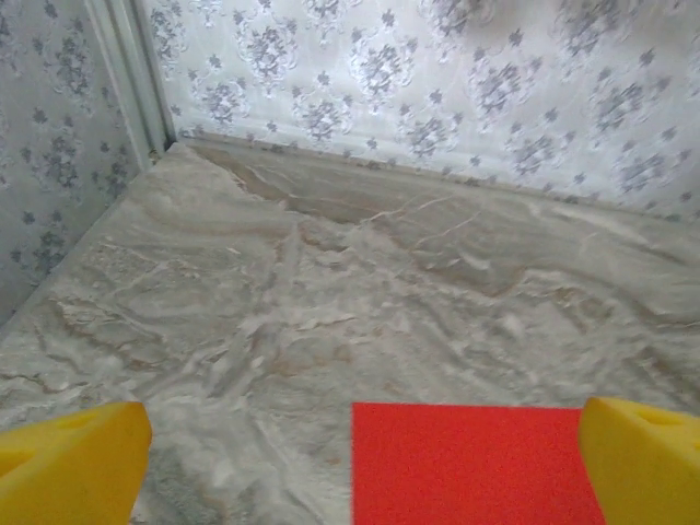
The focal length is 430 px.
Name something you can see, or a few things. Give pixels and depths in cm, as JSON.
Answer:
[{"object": "red sheet", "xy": [469, 465], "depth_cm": 26.9}]

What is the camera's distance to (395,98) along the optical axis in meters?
0.439

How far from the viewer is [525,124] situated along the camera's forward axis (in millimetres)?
434

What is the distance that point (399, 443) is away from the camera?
274 mm

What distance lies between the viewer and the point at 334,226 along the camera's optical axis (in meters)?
0.408

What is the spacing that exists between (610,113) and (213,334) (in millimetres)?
415

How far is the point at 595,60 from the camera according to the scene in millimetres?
384

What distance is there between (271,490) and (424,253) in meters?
0.231

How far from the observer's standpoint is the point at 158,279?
34.8 centimetres

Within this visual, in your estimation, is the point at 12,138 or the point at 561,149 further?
the point at 561,149

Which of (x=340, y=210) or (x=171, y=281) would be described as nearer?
(x=171, y=281)

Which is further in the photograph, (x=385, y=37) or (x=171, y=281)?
(x=385, y=37)

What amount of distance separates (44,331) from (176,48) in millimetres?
305

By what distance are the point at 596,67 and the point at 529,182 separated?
0.129m

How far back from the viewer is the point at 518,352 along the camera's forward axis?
32.8cm

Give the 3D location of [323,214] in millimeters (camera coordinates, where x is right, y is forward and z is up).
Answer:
(-31, 417, 47)

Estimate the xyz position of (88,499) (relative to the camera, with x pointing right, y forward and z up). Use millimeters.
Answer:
(-47, 75, -42)

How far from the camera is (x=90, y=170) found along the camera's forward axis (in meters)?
0.428
